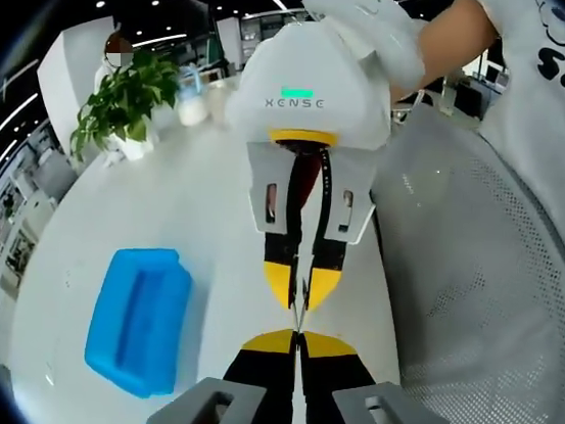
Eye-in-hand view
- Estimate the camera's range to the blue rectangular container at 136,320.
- 21.6 cm
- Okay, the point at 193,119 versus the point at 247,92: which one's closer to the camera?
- the point at 247,92
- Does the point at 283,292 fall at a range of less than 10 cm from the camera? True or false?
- false
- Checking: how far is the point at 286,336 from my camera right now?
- 9.4 cm
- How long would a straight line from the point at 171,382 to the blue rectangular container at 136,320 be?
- 10.6 cm
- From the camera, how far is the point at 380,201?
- 29.7 cm
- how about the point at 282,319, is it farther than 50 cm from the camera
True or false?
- false
